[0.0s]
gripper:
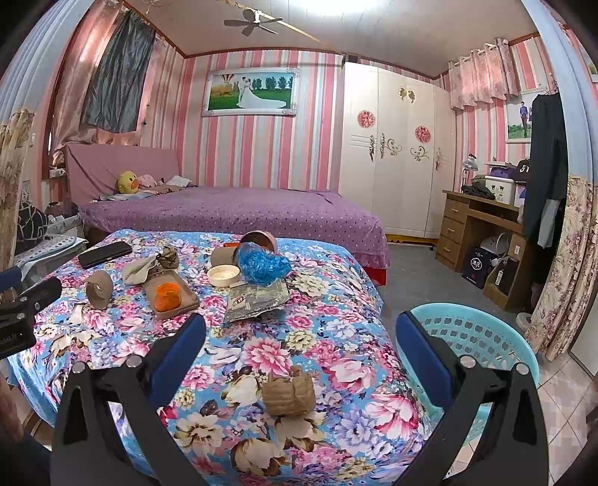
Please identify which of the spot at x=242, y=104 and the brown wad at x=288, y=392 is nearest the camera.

The brown wad at x=288, y=392.

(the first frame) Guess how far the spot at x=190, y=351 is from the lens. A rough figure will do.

9 cm.

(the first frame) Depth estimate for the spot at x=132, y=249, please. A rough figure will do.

49 cm.

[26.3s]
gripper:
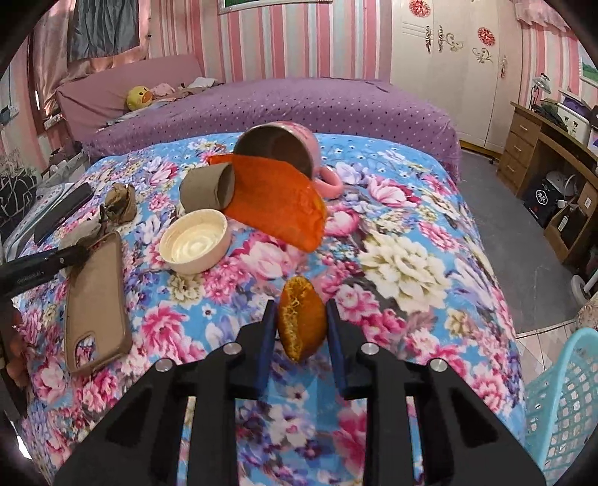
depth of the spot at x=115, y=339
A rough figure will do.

11 cm.

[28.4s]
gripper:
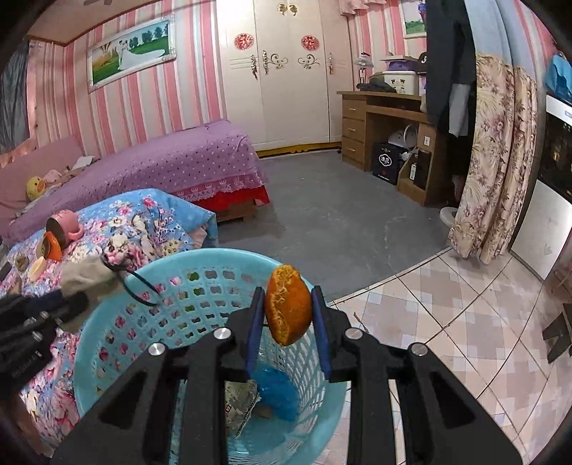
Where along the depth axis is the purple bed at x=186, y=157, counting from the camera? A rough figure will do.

92 cm.

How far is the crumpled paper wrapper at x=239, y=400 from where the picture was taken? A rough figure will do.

24 cm.

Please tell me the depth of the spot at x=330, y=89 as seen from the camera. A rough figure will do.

218 cm.

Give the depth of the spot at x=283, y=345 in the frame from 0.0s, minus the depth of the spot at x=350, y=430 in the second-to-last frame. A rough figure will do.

18 cm.

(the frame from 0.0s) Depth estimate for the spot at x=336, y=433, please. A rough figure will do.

15 cm.

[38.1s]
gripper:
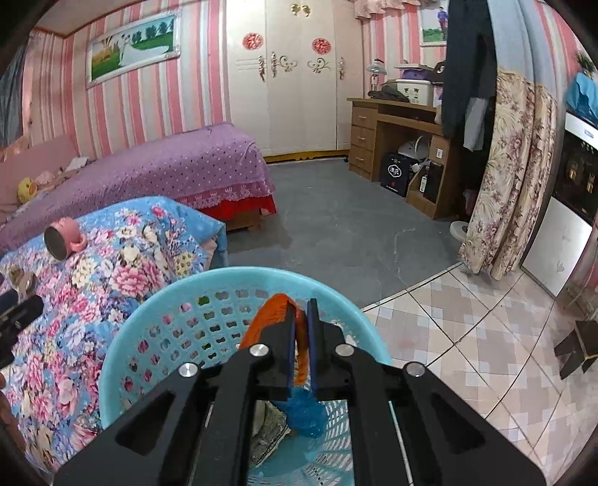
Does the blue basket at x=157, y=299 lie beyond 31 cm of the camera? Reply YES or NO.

NO.

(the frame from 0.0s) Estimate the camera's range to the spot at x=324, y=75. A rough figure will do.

258 cm.

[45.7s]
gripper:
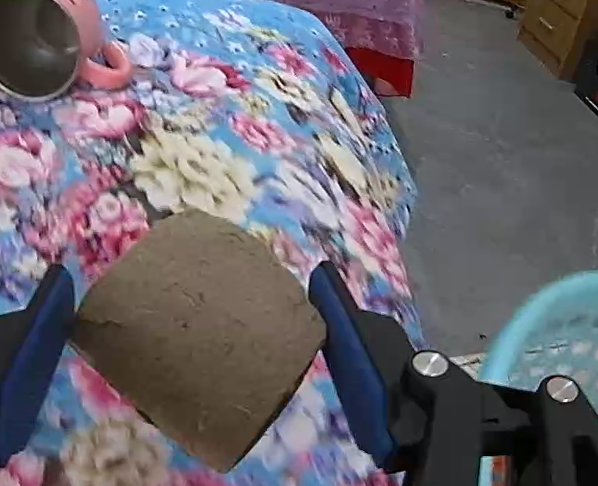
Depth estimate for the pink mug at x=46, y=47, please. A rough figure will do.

29 cm.

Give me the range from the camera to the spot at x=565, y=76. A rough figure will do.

177 cm.

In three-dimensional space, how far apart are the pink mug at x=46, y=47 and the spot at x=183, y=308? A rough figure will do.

28 cm.

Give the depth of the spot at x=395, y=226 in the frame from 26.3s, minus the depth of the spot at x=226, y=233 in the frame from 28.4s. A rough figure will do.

-101 cm.

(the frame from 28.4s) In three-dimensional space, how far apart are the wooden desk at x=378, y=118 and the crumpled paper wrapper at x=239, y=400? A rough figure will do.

201 cm.

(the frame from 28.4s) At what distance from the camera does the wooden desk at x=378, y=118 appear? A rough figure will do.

158 cm.

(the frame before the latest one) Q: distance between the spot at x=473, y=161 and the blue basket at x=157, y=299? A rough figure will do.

163 cm.

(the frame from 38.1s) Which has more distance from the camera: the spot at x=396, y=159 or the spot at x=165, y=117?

The spot at x=165, y=117.

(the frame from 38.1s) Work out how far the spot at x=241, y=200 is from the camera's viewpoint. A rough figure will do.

107 cm.

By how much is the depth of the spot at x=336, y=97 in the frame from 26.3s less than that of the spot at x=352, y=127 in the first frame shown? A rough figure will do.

151 cm.

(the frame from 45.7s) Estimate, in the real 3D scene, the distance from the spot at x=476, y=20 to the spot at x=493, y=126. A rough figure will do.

101 cm.

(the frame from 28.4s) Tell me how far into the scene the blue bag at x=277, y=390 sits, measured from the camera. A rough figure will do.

26 cm.

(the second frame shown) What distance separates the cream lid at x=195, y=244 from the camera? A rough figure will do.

17 cm.

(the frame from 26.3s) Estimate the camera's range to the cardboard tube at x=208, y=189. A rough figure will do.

19 cm.

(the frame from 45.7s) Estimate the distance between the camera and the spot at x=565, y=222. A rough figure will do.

113 cm.

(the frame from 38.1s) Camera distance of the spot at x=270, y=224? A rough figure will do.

134 cm.

